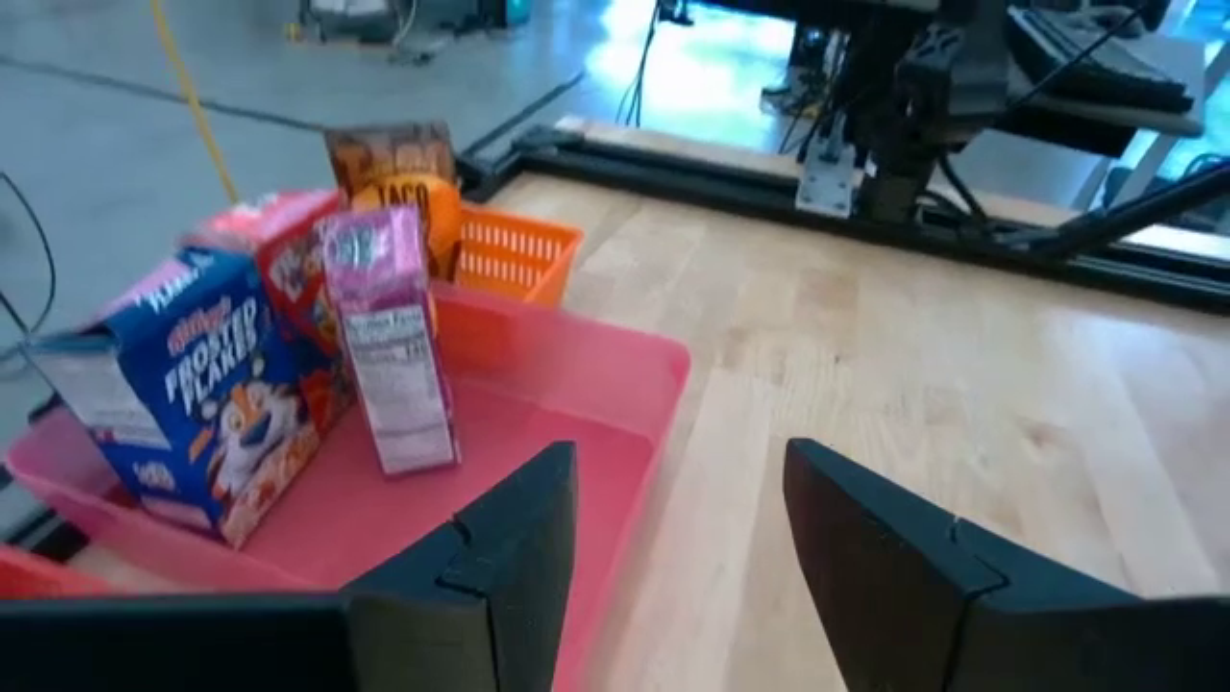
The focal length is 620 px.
The real-world length of the purple packet @ <393, 346> comes to approximately 13 cm.
To fit around the purple packet @ <393, 346>, the fingers should spread 4 cm.
The estimated depth of the cereal box @ <195, 393> from the camera is 25 cm.
